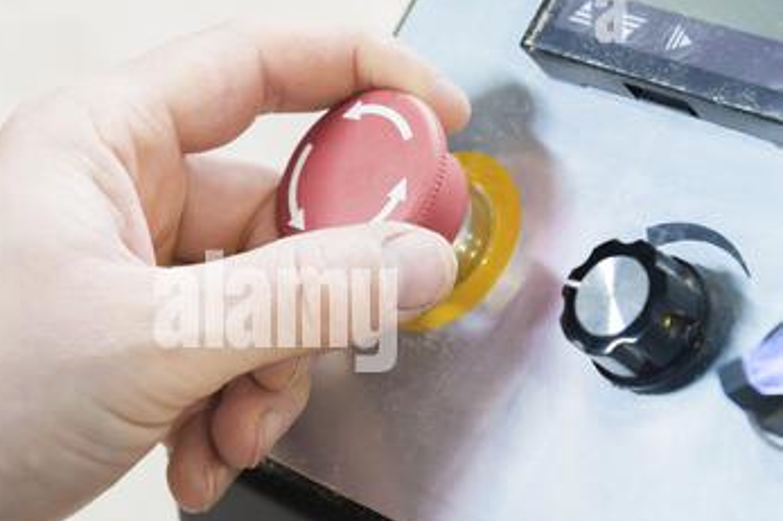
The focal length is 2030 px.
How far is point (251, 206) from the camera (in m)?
0.563
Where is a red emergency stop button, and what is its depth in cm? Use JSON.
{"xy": [375, 170], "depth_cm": 49.3}
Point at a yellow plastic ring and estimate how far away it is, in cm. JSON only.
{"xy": [497, 242], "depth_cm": 51.3}
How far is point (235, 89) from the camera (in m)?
0.539
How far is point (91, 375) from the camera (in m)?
0.475
